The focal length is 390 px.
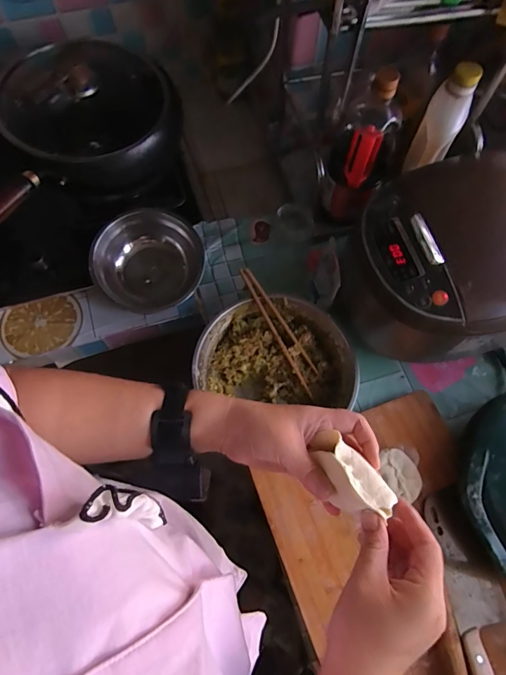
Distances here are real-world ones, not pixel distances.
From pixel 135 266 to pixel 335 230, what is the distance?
40.0 cm

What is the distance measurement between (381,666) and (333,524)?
1.097ft

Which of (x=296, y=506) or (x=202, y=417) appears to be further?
(x=296, y=506)

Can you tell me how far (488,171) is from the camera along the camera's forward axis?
558 mm

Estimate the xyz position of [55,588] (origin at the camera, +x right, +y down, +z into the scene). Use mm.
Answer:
(-82, 105, 163)

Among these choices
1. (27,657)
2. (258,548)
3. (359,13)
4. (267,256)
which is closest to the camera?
(27,657)

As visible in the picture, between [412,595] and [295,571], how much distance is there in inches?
12.81

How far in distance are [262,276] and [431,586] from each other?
0.603 metres

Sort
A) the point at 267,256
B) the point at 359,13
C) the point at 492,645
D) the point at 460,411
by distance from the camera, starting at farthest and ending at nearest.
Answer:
1. the point at 267,256
2. the point at 460,411
3. the point at 492,645
4. the point at 359,13

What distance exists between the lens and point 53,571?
0.545ft

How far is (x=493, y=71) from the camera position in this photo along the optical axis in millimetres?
626

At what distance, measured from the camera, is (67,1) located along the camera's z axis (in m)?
0.833

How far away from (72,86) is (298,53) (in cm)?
40.7

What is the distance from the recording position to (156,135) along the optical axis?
696 mm

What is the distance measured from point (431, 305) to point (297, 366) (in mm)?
228

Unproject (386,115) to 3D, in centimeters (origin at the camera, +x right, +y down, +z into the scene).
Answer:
(19.7, -32.8, 57.8)

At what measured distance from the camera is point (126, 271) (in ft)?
2.498

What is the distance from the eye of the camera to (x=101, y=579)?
178mm

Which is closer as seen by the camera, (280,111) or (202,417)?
(202,417)

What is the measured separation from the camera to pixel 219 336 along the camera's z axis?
65.0 cm

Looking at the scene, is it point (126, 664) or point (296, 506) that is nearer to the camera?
point (126, 664)

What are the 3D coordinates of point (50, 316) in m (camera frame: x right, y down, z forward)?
(-0.379, -0.040, 0.734)

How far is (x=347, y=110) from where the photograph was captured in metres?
0.633
